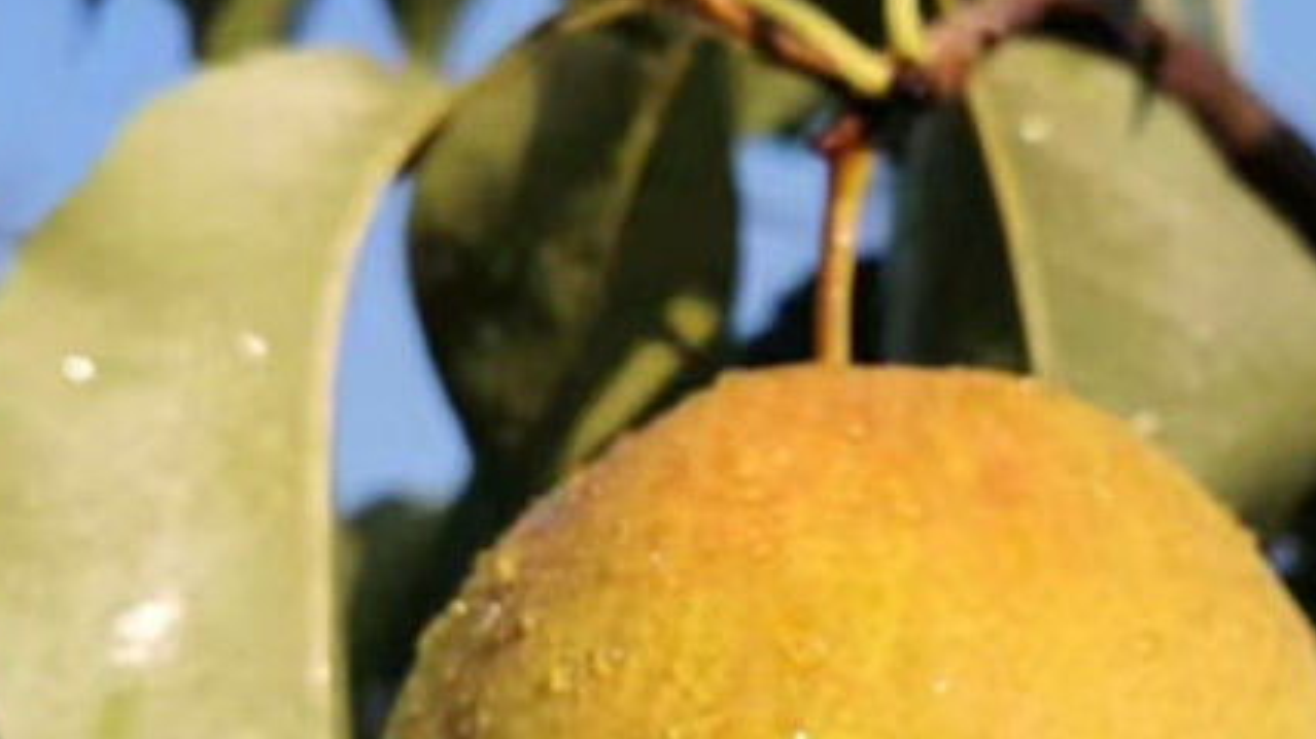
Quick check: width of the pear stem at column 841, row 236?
3 mm
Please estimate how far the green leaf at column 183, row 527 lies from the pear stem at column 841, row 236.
61 mm
